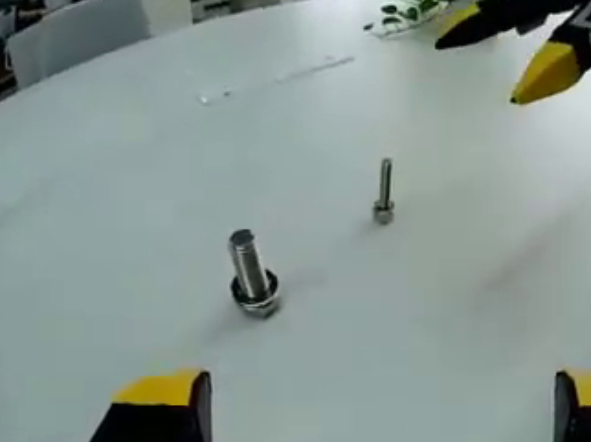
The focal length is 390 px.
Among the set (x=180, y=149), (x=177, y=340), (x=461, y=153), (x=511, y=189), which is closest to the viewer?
(x=177, y=340)

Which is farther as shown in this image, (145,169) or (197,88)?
(197,88)

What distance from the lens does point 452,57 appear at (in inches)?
27.63

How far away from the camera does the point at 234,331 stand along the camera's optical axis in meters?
0.28

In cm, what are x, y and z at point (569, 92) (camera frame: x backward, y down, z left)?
(-57.7, -24.9, -51.4)

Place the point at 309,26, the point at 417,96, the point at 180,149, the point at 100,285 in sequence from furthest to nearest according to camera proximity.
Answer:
the point at 309,26
the point at 417,96
the point at 180,149
the point at 100,285

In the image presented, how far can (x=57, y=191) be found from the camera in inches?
17.17

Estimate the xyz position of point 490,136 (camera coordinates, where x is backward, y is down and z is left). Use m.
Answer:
(-0.457, -0.112, -0.255)

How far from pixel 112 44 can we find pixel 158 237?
0.89 metres

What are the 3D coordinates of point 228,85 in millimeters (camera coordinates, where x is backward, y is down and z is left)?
(-623, -225, 119)

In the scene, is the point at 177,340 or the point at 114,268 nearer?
the point at 177,340

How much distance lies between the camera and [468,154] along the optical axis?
423mm

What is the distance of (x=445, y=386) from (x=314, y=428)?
3.51 inches

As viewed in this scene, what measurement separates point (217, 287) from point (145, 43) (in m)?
0.91

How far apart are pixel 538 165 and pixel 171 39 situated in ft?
3.04

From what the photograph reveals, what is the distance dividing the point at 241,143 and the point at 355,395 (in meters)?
0.34

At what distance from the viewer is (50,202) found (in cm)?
41.9

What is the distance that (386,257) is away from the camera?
1.035ft

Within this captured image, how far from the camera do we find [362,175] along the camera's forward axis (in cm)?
40.4

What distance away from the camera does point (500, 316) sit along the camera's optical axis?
0.845ft

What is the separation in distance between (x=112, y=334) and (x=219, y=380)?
0.10 metres

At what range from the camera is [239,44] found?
816mm

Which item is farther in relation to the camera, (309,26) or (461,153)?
(309,26)
